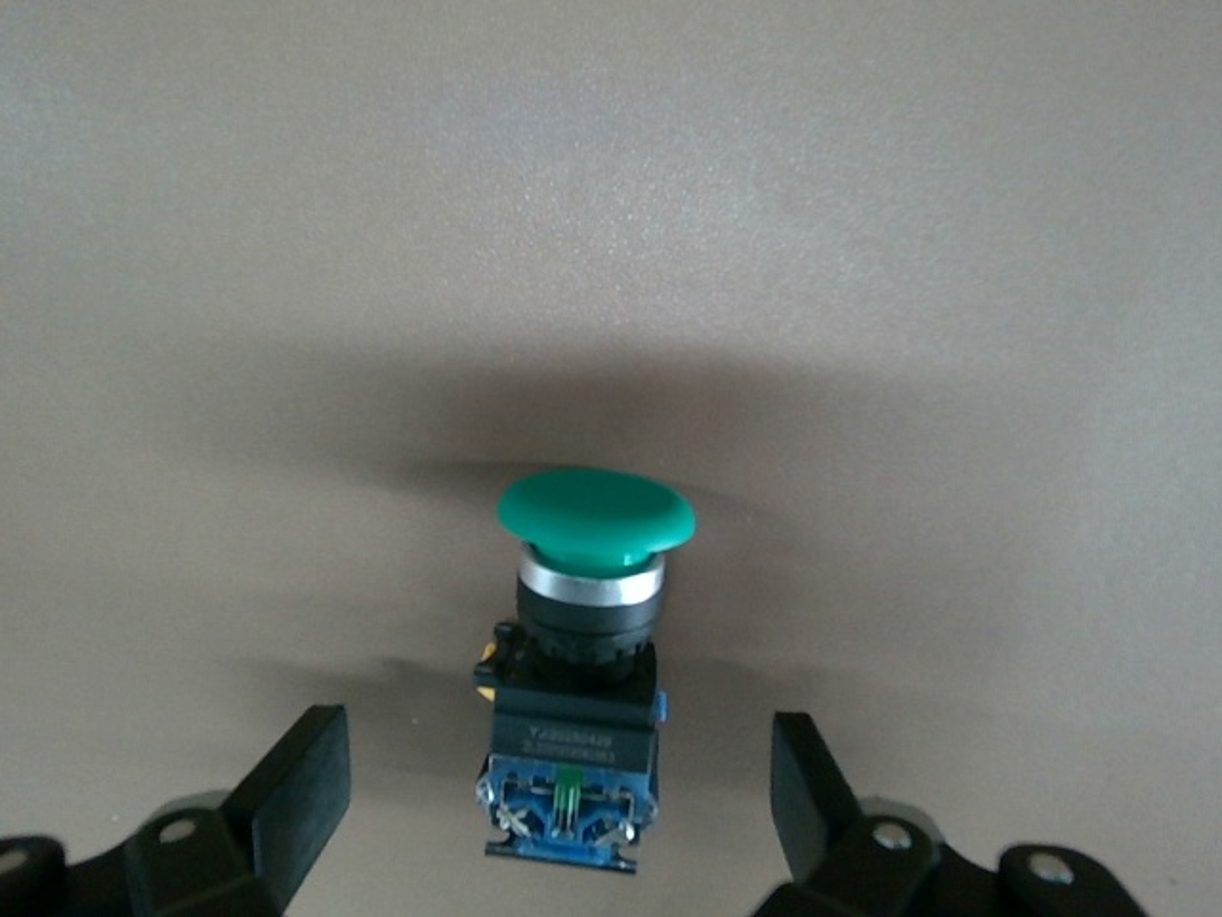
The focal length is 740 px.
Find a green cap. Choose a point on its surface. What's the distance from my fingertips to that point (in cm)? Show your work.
Where the fingertips would meet: pixel (567, 730), depth: about 16.4 cm
Green cap: pixel (596, 524), depth: about 14.2 cm
Ahead = object depth - fingertip depth = 14.2 - 16.4 = -2.2 cm
Right of the fingertips: about 0.7 cm
Down from the fingertips: about -4.8 cm
Straight-line distance = sqrt(ahead^2 + right^2 + down^2) = sqrt((-2.2)^2 + 0.7^2 + (-4.8)^2) = 5.3 cm
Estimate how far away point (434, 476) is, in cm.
16.7
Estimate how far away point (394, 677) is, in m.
0.177
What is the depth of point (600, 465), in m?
0.165
